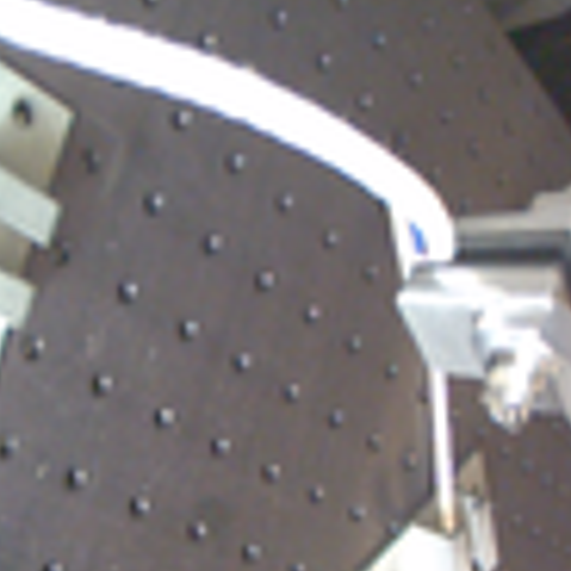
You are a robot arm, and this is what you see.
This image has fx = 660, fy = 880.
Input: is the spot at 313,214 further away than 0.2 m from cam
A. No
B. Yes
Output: B
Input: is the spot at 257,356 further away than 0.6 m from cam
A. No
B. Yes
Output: A
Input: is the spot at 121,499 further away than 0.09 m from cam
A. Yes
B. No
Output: A
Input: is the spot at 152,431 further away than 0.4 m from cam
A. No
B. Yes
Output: A
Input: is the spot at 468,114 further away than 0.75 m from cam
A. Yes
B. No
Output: B
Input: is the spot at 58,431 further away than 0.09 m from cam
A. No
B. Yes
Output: B
